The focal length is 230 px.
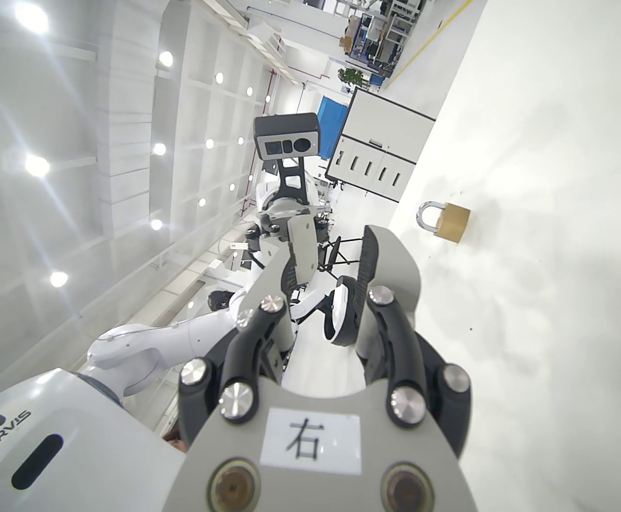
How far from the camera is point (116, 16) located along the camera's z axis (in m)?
2.372

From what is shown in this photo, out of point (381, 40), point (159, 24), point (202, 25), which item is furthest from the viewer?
point (381, 40)

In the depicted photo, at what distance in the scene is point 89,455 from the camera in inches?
10.41

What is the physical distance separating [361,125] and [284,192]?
5.720 ft

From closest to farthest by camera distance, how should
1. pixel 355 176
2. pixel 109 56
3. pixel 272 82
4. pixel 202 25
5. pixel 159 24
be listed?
pixel 355 176, pixel 109 56, pixel 159 24, pixel 202 25, pixel 272 82

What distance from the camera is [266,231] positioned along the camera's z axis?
257mm

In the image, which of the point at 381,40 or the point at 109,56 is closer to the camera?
the point at 109,56

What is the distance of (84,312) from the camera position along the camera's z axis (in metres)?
3.408

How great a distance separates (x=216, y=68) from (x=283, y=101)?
7.519 feet

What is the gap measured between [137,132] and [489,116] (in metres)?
4.264

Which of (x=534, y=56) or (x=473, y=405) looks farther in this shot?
(x=534, y=56)

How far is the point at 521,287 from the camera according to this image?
0.179 meters

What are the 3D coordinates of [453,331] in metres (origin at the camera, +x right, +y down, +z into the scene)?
(0.158, 0.101, 0.241)

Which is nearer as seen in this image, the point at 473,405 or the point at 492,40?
the point at 473,405

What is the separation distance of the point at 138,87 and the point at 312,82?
14.137 ft

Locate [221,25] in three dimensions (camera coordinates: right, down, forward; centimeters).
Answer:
(-152.5, -380.5, 394.1)

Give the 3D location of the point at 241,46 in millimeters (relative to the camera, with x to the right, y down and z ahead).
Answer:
(-1363, -3967, 4644)

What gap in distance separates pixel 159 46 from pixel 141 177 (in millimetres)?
1909

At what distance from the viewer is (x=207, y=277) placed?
5.461 m

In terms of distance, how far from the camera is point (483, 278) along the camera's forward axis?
0.224m

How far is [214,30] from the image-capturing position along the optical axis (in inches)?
151.16

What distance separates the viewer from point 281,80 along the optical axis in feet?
19.600

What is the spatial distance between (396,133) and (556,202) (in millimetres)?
1863
